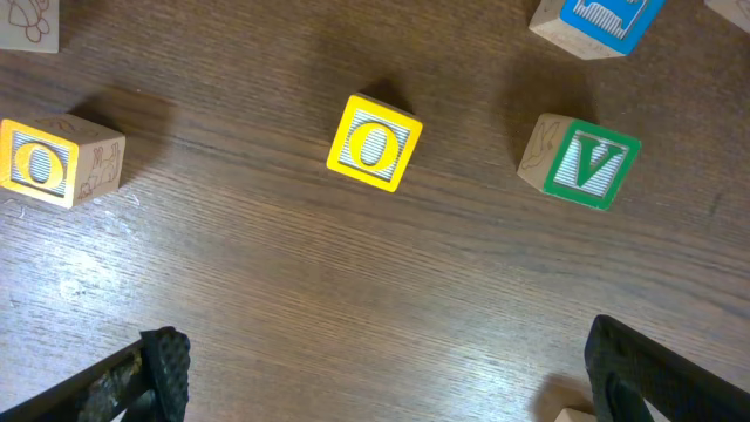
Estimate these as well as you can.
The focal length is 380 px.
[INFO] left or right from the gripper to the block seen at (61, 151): left
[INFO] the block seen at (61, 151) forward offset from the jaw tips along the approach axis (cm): 7.7
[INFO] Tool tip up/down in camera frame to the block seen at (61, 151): up
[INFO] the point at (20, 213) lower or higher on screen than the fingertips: higher
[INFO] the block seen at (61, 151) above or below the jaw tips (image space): above
